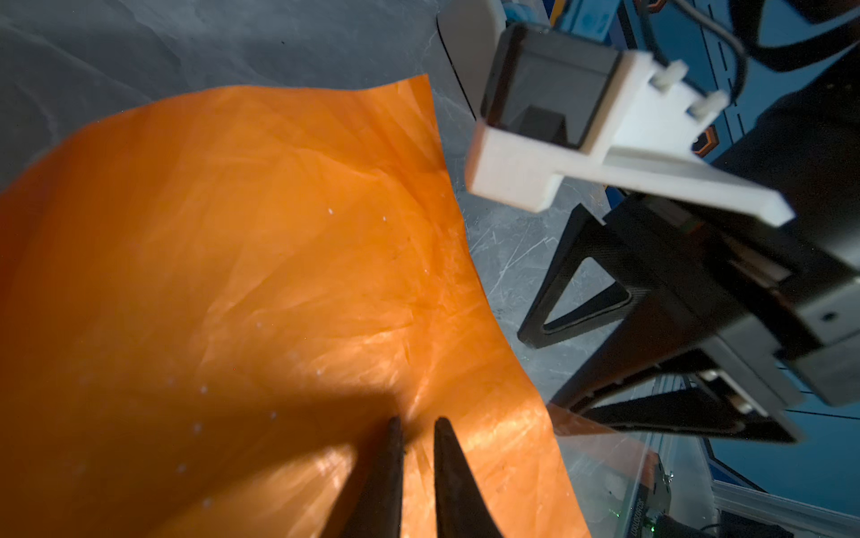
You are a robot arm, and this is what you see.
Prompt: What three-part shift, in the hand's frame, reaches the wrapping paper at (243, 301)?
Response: I'd say 0.041 m left, 0.050 m up and 0.004 m back.

